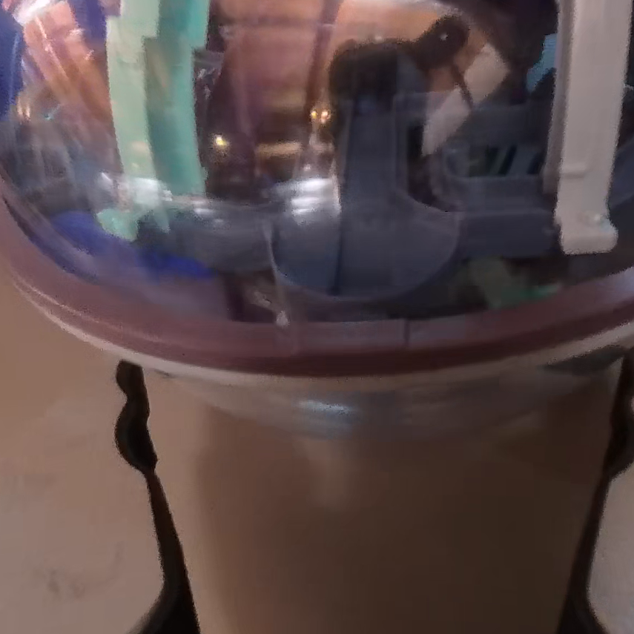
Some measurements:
### how far away is pixel (x=383, y=511) from the camera in this shot
No need to be exact. Tell me briefly.
Looking through the camera, pixel (x=383, y=511) is about 17 centimetres away.

### How far off is pixel (x=203, y=308) from whoever took this picture? No need to be exact. Answer in a sentence.
The estimated depth of pixel (x=203, y=308) from the camera is 8 centimetres.

### Where along the depth axis is pixel (x=119, y=211), counting from the camera? No need to be exact. Tell me briefly.
The depth at pixel (x=119, y=211) is 8 centimetres.

### How far does the camera sit from pixel (x=400, y=328)? No need to be exact. Tell me briefly.
Pixel (x=400, y=328) lies at roughly 8 centimetres from the camera.

### How far away from the viewer does pixel (x=609, y=53) sit? No need to be exact. Tell me briefly.
The range from the camera to pixel (x=609, y=53) is 7 centimetres.

### Tell me the distance from the viewpoint to pixel (x=404, y=101). No need to be exact. Tell me briefly.
The depth of pixel (x=404, y=101) is 7 centimetres.

### 4.4 centimetres: is pixel (x=549, y=360) farther than that from the camera?
Yes.

